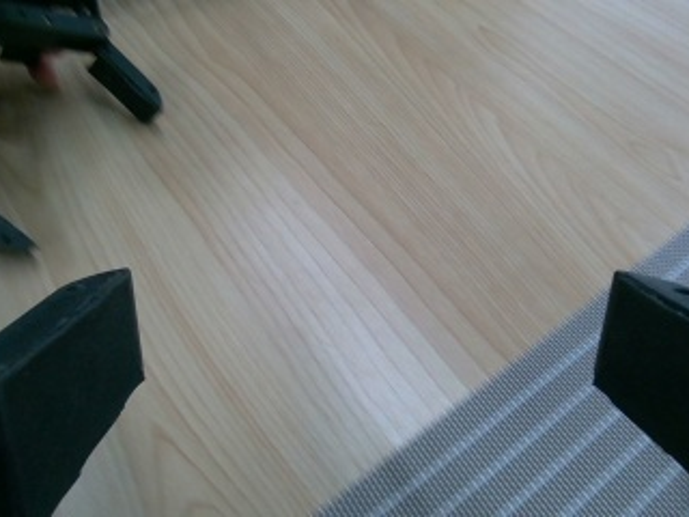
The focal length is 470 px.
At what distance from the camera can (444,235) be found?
0.755 ft

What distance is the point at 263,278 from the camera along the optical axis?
21.4cm

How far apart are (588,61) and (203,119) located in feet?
0.800

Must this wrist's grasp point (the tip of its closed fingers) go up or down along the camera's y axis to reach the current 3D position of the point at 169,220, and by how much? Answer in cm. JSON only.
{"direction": "up", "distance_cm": 2.5}

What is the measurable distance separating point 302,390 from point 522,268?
117 mm

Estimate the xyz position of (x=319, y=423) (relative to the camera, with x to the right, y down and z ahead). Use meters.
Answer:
(-0.010, 0.064, 0.183)

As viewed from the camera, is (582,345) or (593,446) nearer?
(593,446)

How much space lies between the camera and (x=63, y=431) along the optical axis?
2.46 inches

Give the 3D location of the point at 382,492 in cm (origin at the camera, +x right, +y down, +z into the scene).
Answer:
(1.4, 8.6, 17.2)

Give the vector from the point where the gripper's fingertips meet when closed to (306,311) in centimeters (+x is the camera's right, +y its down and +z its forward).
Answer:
(-2.1, 1.7, 9.4)

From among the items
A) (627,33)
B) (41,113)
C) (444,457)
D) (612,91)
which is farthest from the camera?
(627,33)

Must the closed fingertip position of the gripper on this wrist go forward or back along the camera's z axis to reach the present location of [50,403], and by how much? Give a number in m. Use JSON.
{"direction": "back", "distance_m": 0.053}

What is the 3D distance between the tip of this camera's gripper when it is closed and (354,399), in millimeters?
91

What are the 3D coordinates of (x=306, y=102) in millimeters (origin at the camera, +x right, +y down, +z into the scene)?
(-22, -91, 273)

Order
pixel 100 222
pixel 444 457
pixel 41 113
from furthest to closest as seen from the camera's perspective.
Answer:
1. pixel 41 113
2. pixel 100 222
3. pixel 444 457

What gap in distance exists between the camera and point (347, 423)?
0.183 m

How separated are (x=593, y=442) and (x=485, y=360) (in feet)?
0.161

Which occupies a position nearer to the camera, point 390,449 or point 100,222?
point 390,449

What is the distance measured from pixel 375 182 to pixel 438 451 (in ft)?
0.434

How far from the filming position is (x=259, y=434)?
18.0 centimetres

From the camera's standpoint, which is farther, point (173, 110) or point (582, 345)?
point (173, 110)

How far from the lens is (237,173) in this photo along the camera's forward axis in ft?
0.802

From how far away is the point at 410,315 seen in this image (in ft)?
0.682

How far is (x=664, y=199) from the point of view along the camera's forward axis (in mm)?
248

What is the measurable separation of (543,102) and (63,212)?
0.273 m

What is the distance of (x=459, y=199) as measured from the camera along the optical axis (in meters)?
0.242
